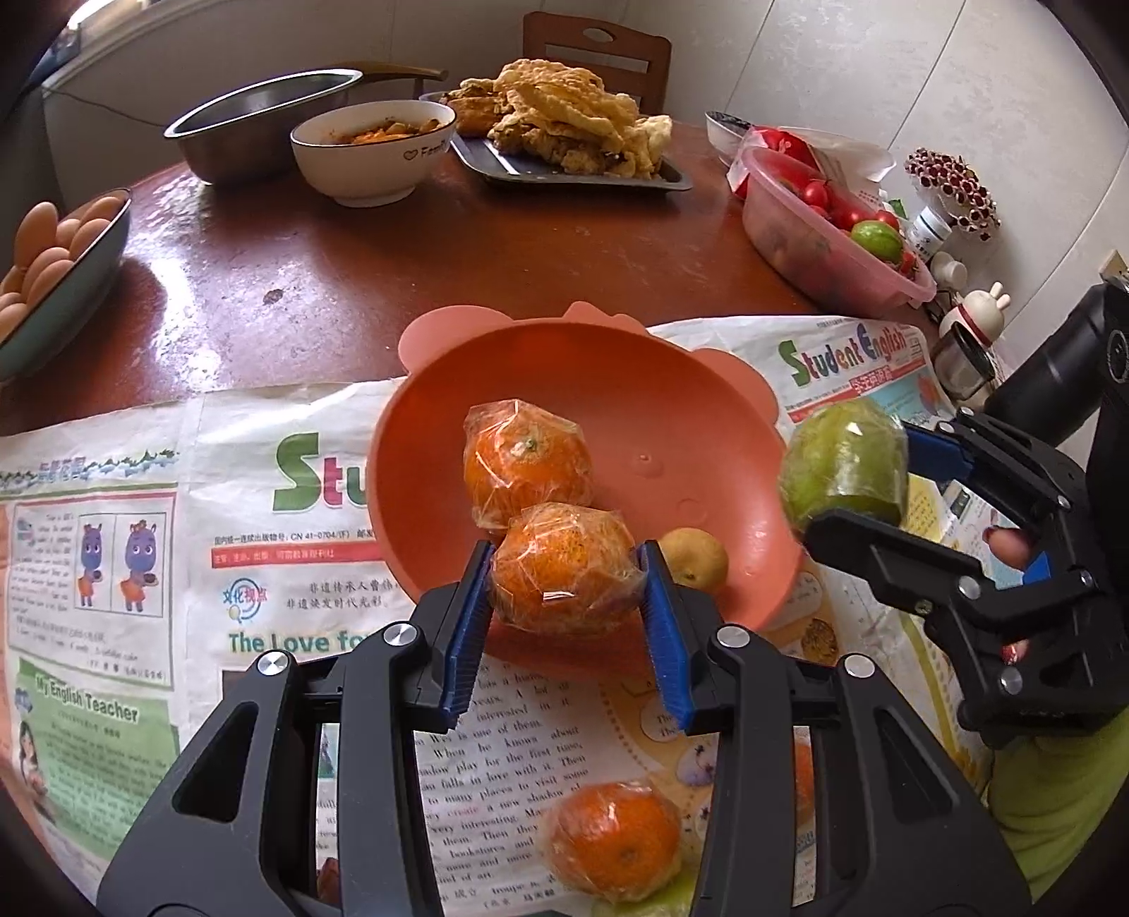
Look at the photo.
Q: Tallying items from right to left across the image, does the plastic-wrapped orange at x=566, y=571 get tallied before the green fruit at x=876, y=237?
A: No.
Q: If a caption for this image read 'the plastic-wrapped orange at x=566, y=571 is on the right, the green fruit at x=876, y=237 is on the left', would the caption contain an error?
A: Yes.
